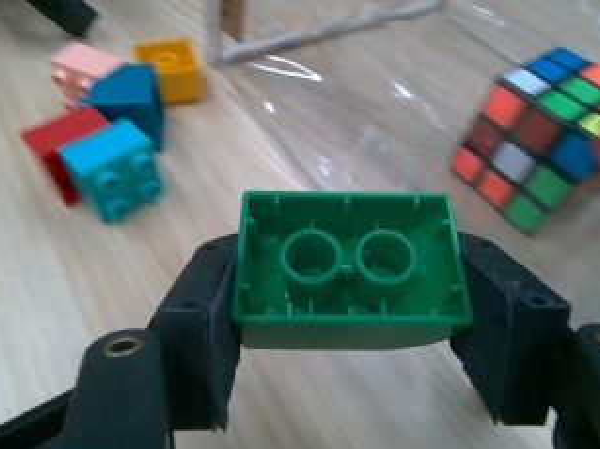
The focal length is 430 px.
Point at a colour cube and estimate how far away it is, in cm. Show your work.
Pixel: (542, 143)
Opposite edges: (492, 89), (597, 171)
Size in pixels = √((597 - 492)² + (171 - 89)²) = 133 px
Actual size ≈ 5.4 cm
Distance = focal length × actual size / size in pixels = 430 × 5.4 / 133 = 17.5 cm
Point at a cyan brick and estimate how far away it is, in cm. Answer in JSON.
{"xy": [110, 164], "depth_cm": 17.0}
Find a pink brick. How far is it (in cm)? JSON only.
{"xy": [83, 67], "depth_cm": 20.5}
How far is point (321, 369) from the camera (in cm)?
15.7
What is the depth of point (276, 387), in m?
0.152
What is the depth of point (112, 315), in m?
0.163
